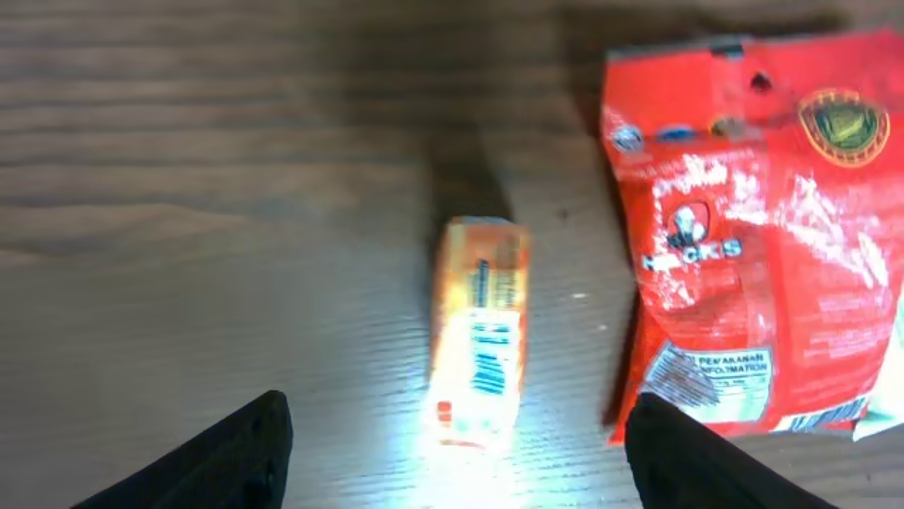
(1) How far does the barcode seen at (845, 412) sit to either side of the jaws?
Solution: 154 millimeters to the right.
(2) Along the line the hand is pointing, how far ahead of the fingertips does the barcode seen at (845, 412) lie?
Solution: 63 millimeters.
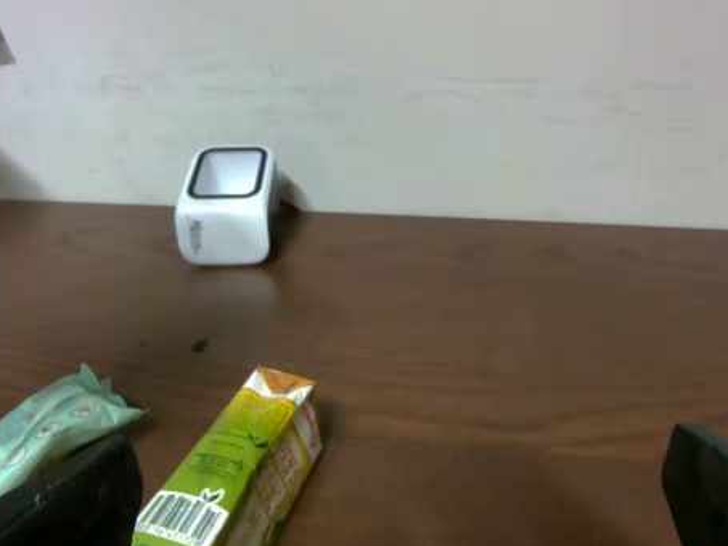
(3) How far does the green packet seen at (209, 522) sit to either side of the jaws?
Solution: 73 millimeters to the left.
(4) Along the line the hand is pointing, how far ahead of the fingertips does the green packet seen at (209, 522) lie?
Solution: 77 millimeters.
